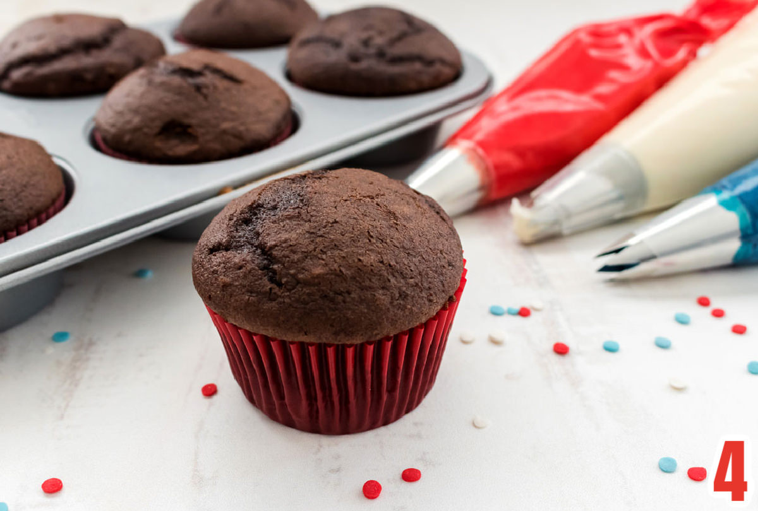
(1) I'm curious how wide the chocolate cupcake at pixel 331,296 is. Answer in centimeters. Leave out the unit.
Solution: 6.8
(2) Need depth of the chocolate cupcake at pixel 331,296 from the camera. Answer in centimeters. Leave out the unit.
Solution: 26.5
